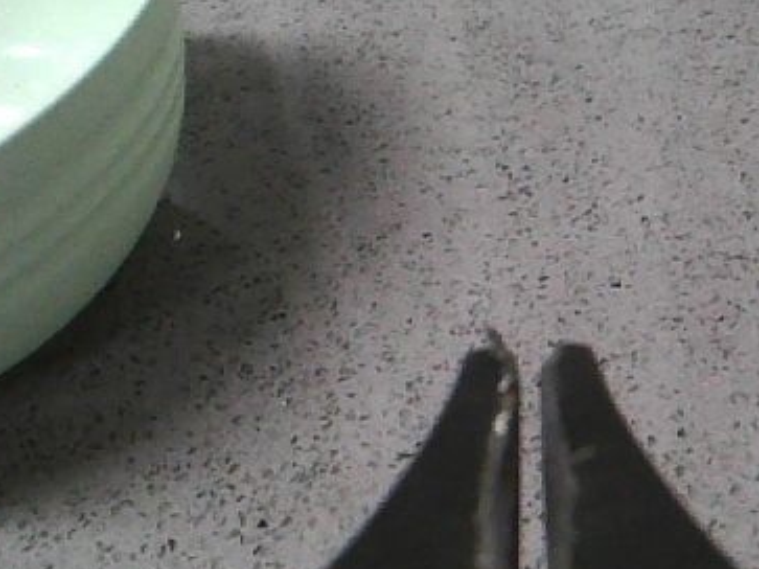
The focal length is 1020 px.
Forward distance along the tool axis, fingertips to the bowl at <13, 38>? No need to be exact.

23 cm from the fingertips.

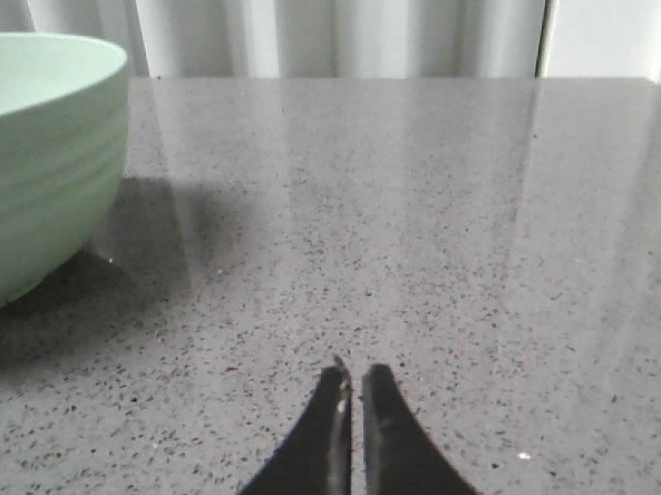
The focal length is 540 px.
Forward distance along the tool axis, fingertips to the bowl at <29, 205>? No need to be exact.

10 cm from the fingertips.

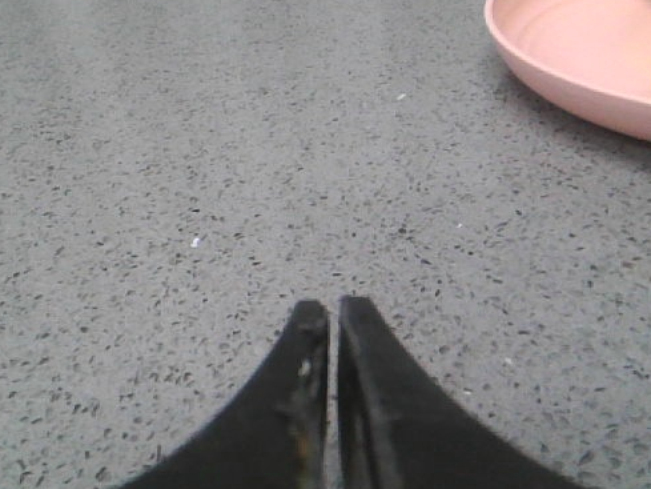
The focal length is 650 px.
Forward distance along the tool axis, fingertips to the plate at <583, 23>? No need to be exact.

23 cm from the fingertips.

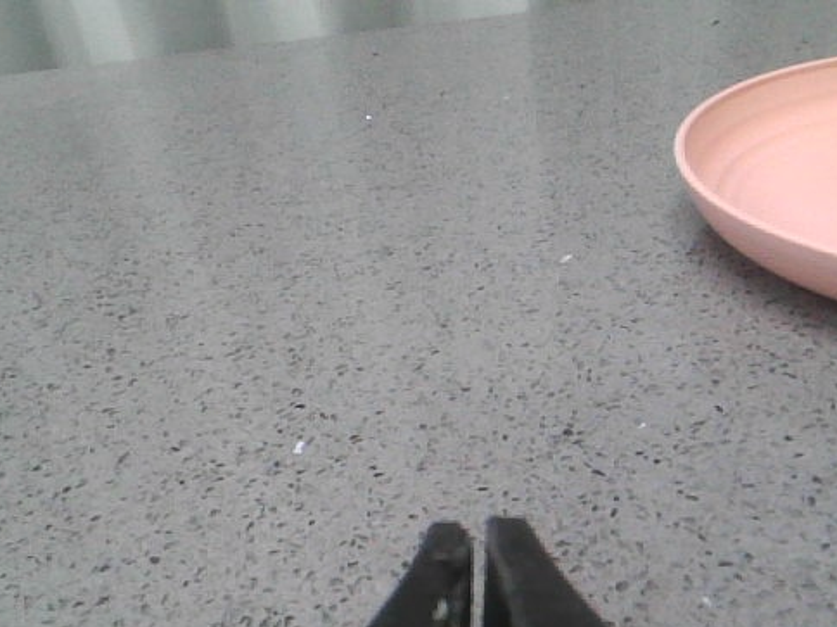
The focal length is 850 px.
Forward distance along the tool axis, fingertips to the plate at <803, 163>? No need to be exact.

23 cm from the fingertips.

